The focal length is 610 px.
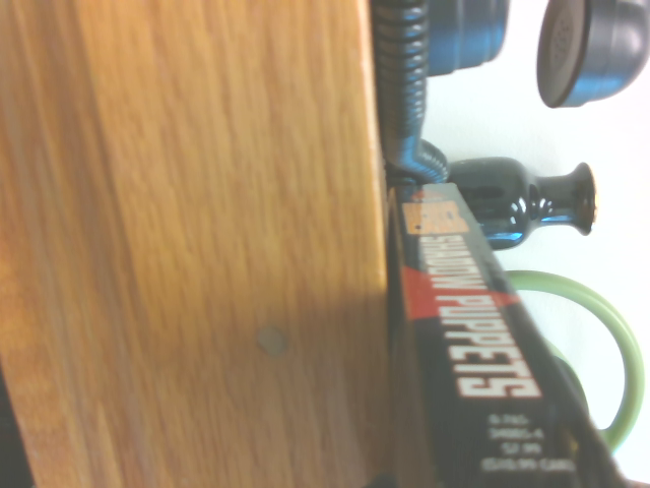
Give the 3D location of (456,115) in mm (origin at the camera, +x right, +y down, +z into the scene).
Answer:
(91, -86, 434)

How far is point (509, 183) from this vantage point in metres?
0.420

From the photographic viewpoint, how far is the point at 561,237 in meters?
0.468

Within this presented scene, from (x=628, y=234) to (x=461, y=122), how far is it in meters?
0.155

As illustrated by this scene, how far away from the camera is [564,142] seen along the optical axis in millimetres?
440

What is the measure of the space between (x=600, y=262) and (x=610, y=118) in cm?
11.1

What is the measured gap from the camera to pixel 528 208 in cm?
42.0

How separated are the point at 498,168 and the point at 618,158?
0.302 feet

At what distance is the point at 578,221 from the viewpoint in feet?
1.384

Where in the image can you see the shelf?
(204, 255)

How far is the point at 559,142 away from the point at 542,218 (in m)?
0.059

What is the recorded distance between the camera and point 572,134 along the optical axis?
1.438 ft

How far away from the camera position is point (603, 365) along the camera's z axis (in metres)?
0.522

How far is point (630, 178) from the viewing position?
0.449 meters

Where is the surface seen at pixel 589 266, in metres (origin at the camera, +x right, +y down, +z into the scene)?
(0.201, 0.022, 0.476)
